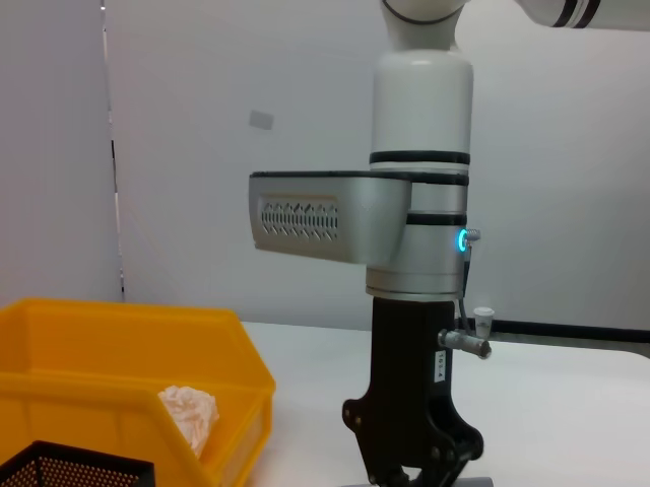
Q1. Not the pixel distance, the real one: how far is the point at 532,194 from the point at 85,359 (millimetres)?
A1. About 2223 millimetres.

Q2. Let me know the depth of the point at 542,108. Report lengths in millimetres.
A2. About 2337 millimetres.

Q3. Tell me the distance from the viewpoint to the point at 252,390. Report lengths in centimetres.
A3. About 48.5 centimetres.

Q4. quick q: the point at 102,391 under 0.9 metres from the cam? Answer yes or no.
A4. Yes.

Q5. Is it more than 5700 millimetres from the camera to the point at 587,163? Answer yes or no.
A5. No.

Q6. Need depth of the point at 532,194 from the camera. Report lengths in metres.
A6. About 2.454 metres.

